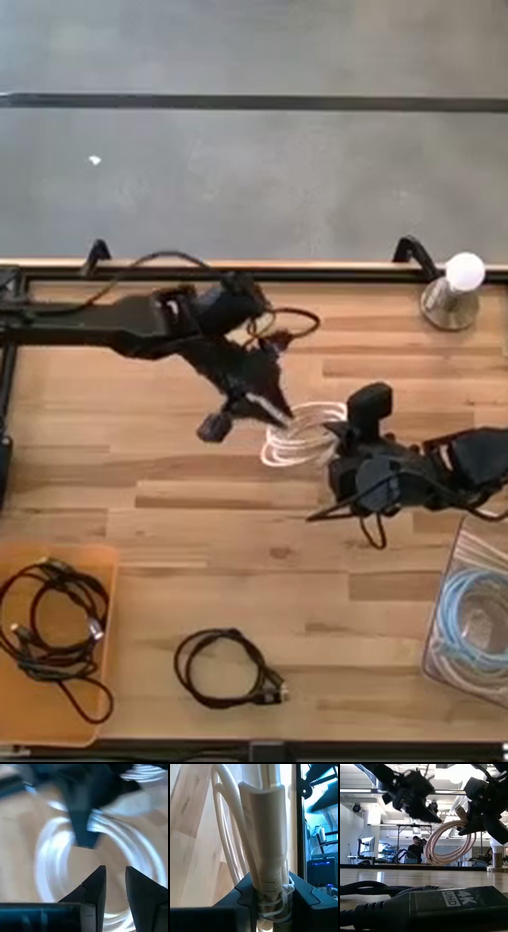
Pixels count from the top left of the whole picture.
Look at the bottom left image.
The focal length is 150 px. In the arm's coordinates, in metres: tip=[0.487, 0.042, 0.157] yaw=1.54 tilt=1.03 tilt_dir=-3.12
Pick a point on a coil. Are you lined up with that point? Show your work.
Coil: pixel (107, 844)
Spot straight below the gripper: (119, 922)
Gap right in the image ~ -0.014 m
Gap up in the image ~ 0.146 m
Image right, in the arm's axes = (cos(yaw), sin(yaw)) = (cos(1.54), sin(1.54)) = (0.031, 1.000)
Image up, in the arm's axes = (-sin(yaw), cos(yaw)) = (-1.000, 0.031)
Move = gap right * image right + gap up * image up = -0.014 * (0.031, 1.000) + 0.146 * (-1.000, 0.031) = (-0.146, -0.009) m
New position = tip + move = (0.487, 0.042) + (-0.146, -0.009) = (0.341, 0.033) m
Distance to move = sqrt((-0.146)**2 + (-0.009)**2) = 0.146 m
Lined up (within 0.02 m)? 0.146 >= 0.02, so no
